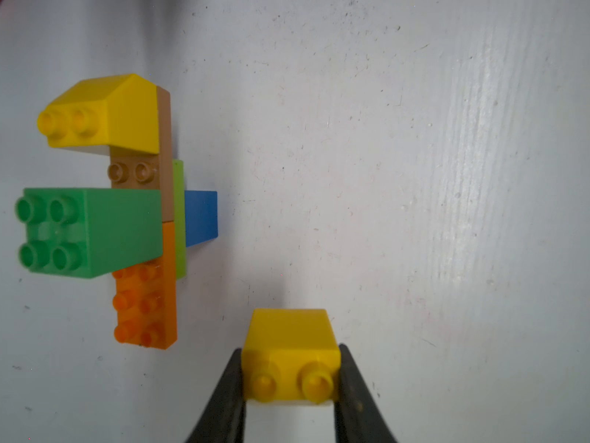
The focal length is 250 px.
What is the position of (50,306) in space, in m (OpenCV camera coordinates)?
(-0.227, 0.074, 0.221)

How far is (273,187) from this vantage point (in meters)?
0.17

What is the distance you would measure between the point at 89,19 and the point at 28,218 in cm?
19.1

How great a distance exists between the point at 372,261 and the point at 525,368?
0.330 ft

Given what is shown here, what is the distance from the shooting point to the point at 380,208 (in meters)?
0.16

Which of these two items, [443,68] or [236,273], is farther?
[236,273]

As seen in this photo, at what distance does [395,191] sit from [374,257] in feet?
0.13

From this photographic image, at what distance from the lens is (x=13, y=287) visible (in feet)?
0.75

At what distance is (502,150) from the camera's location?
5.60 inches

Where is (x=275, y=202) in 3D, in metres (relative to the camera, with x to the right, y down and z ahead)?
(-0.014, -0.012, 0.170)

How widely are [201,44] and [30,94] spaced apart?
17.0 centimetres

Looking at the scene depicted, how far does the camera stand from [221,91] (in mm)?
171

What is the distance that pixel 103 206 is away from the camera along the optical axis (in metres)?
0.09

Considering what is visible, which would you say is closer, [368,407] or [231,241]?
[368,407]

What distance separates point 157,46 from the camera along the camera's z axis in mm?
178

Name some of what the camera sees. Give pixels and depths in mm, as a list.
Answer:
- green tine [114,229]: 98 mm
- yellow tine [124,111]: 99 mm
- small yellow brick [291,346]: 80 mm

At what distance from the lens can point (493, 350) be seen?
0.501 ft

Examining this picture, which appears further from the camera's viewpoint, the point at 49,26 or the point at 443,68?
the point at 49,26
